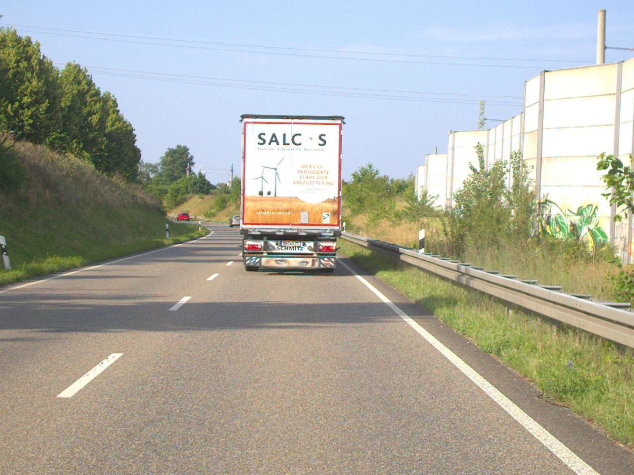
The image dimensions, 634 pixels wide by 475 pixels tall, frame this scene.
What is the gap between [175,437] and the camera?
11.0 meters

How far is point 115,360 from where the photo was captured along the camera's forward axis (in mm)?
16474

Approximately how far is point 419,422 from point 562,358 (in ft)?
14.6

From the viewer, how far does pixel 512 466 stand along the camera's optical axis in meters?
9.79

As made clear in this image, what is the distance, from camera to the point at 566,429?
37.4 ft

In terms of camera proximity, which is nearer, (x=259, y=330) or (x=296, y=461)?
(x=296, y=461)

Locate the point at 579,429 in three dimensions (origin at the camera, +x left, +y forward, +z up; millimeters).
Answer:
(-1860, 11377, -1356)

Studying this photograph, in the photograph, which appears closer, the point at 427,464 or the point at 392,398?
the point at 427,464

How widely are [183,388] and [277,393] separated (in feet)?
2.95

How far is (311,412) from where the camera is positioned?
12.3 meters

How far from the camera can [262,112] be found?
130ft

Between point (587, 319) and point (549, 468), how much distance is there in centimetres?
655

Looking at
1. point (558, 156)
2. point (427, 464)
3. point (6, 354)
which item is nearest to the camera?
point (427, 464)

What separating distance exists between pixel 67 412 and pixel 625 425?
4201 mm

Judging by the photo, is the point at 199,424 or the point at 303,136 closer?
the point at 199,424

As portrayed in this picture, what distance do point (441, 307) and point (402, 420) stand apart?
46.1ft

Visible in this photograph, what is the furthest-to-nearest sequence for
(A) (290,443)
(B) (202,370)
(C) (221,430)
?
1. (B) (202,370)
2. (C) (221,430)
3. (A) (290,443)

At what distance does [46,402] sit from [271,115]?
27120 millimetres

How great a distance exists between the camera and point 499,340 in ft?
59.7

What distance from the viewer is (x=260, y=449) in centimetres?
1040

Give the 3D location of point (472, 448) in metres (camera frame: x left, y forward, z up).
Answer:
(-1.03, 10.57, -1.38)

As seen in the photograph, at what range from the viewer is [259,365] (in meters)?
16.0

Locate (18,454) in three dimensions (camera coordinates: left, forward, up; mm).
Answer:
(1868, 10029, -1354)
